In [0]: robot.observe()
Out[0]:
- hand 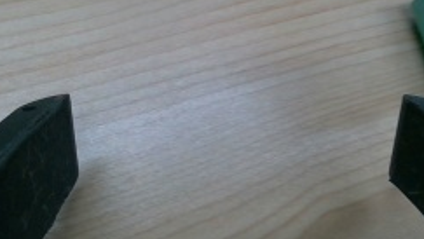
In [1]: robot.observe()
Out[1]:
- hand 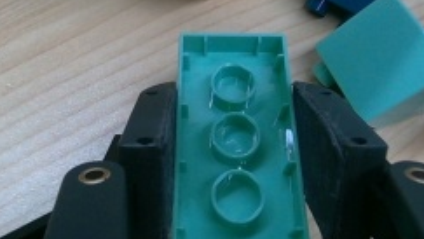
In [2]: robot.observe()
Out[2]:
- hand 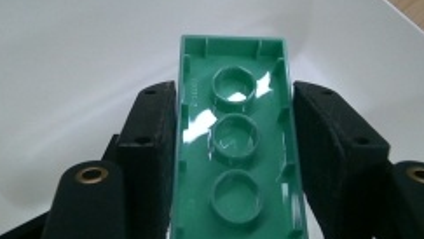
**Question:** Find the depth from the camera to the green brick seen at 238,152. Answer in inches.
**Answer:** approx. 4 inches

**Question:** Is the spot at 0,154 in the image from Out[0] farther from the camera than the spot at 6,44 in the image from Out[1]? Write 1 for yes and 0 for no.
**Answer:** 0

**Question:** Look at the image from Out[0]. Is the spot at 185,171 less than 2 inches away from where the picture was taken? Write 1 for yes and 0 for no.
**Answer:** 0

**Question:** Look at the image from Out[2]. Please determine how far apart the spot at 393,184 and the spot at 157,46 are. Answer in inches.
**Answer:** approx. 8 inches

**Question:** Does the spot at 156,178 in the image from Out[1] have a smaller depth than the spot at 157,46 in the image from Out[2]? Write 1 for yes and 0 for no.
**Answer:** 1

